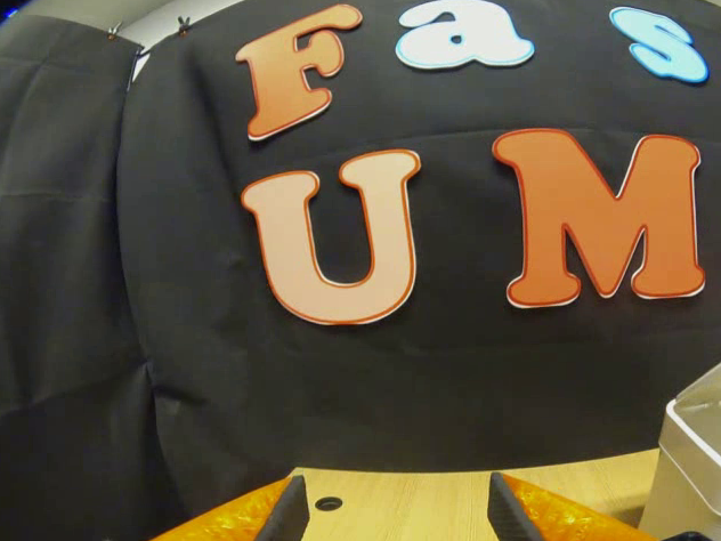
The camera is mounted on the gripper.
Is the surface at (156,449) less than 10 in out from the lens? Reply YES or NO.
NO
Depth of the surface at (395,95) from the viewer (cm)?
56.8 cm
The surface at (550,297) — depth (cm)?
49.6 cm
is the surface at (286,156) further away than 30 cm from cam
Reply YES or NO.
YES
